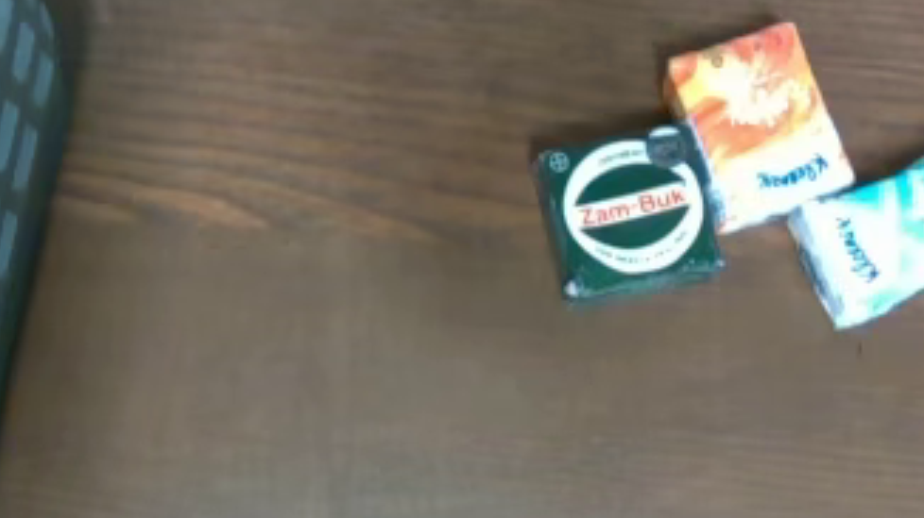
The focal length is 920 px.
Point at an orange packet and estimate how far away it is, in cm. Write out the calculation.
Pixel: (741, 89)
Edge pixels: (723, 44), (789, 210)
Span in the image = √((789 − 723)² + (210 − 44)²) = 179 px
Physical span ≈ 7.4 cm
Depth = focal length × physical span / span in the image = 920 × 7.4 / 179 = 38.0 cm
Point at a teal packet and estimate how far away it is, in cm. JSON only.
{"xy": [919, 227], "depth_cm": 35.4}
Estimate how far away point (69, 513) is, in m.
0.396
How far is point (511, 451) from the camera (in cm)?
38.7
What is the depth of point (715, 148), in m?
0.371
